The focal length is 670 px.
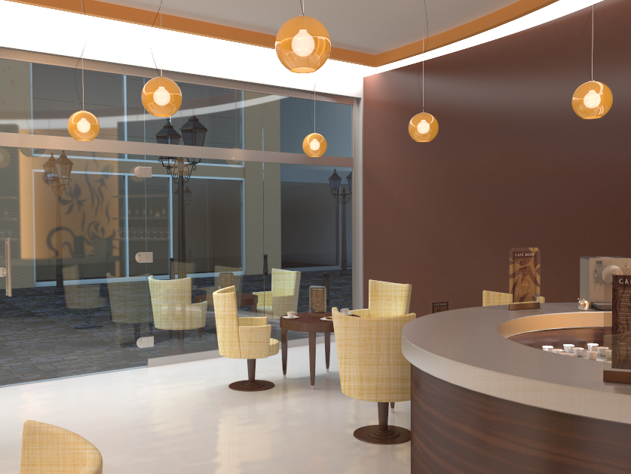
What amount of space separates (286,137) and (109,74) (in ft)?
8.16

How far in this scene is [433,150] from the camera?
28.3ft

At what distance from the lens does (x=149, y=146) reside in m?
7.84

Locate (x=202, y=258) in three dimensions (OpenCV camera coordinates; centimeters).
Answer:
(-140, 27, 828)

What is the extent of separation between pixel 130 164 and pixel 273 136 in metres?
2.03

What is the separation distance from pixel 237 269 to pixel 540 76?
4246mm

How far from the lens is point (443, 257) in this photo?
8.51 m

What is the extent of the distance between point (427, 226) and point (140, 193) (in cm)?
365

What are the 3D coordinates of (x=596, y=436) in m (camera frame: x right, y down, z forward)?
(0.99, 0.71, 2.37)

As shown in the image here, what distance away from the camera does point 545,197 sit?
716 cm

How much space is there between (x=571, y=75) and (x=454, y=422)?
502cm

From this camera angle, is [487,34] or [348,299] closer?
[487,34]

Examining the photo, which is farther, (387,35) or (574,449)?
(387,35)

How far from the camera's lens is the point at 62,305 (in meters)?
7.26

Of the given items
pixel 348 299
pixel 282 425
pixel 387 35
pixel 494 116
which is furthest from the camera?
pixel 348 299

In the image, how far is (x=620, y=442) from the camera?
7.60 ft

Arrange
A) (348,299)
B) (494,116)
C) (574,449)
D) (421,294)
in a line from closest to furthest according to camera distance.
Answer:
(574,449) < (494,116) < (421,294) < (348,299)

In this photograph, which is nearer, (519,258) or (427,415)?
(427,415)

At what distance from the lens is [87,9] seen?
687 cm

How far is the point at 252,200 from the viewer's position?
8715 mm

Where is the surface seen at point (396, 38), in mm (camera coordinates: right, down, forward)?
(1019, -2487, 8417)

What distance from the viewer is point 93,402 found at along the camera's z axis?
6.30 m

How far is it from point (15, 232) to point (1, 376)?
4.90 feet
